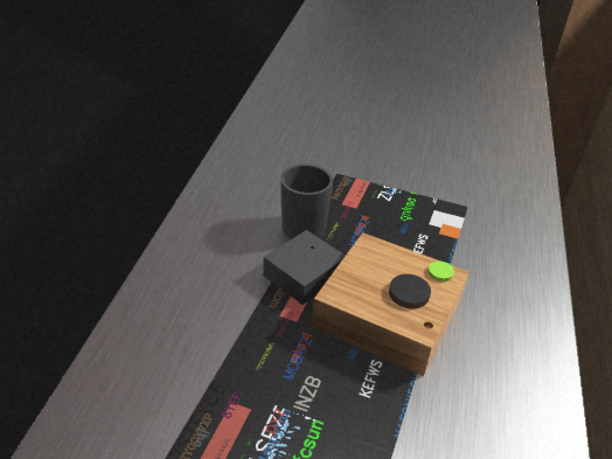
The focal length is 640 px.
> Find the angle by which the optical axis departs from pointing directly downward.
50°.
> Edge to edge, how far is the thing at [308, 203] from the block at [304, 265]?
0.4 inches.
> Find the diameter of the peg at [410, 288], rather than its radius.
1.9 inches.
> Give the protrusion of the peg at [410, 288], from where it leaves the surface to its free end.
0.4 inches.
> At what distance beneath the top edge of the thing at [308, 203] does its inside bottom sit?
3.3 inches.
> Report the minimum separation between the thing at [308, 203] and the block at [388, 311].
2.5 inches.
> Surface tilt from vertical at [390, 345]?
0°.
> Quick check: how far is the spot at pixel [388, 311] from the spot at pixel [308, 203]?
7.4 inches.
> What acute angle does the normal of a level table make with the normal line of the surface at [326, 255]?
0°.
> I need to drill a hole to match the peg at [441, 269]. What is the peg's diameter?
1.2 inches.
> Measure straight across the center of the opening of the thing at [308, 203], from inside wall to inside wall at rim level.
2.4 inches.
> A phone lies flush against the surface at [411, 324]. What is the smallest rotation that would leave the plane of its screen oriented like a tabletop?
0°.
